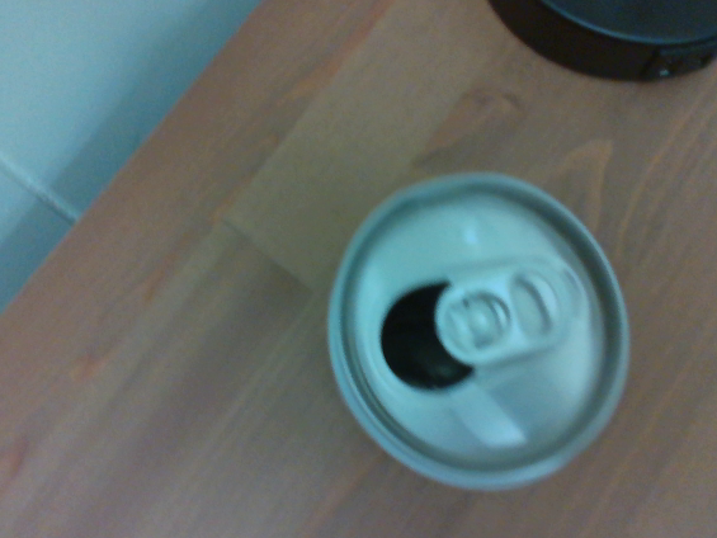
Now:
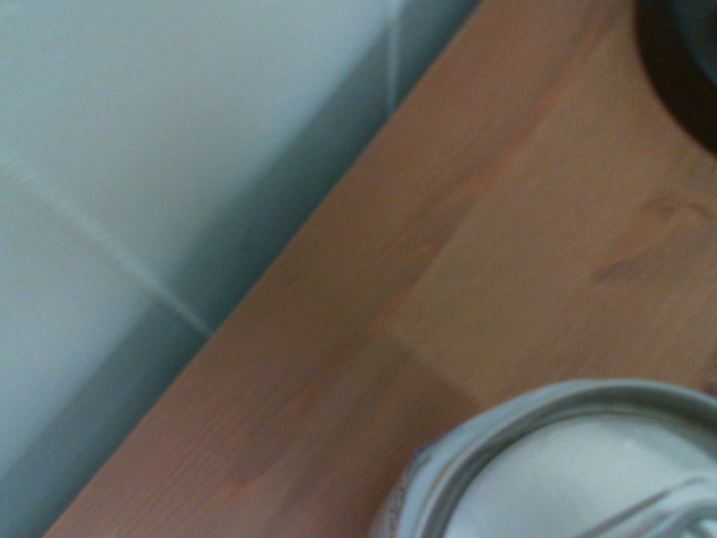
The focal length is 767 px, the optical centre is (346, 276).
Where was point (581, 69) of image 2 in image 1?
out of view
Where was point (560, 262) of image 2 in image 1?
[383, 152]
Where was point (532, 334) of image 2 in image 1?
[356, 219]
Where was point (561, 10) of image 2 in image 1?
out of view
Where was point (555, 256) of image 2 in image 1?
[379, 147]
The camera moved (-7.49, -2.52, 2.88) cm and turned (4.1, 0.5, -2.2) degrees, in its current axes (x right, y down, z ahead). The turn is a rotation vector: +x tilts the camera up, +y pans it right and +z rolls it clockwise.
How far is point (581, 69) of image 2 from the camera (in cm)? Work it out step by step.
Match in image 1: out of view, so can't triangulate
Estimated depth ≈ 35.4 cm
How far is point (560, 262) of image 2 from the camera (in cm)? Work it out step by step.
Match in image 1: (383, 152)
Lens distortion: small
Corrected for the turn = (383, 152) rotated by (-4.1, -0.5, 2.2) degrees = (380, 209)
Disparity in x = 380 - 560 = -180 px
Pixels from centre = 380 - 346 = 34 px
Depth = (focal length × move right - pixels from centre × move ahead) / disparity = (767 × (-7.49) - 34 × 2.88) / (-180) = (-5744.83 - 97.92) / (-180) = -5842.75 / (-180) = 32.5 cm
